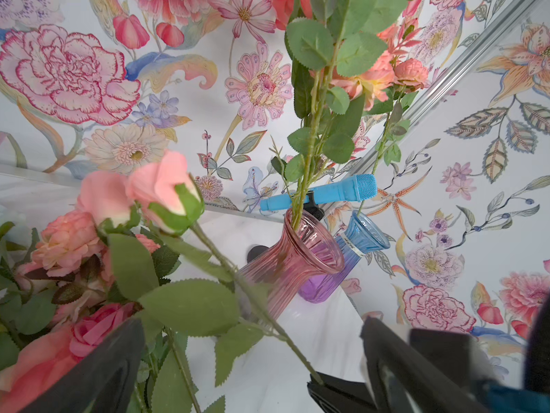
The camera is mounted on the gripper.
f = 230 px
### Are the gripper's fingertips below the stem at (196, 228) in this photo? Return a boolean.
true

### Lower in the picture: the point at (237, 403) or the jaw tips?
the point at (237, 403)

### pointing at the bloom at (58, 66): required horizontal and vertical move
26.5 cm to the left; 10.0 cm up

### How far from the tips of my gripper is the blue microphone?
37.6 cm

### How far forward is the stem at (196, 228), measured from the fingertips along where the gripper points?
7.9 cm

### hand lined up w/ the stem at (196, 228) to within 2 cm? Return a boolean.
false

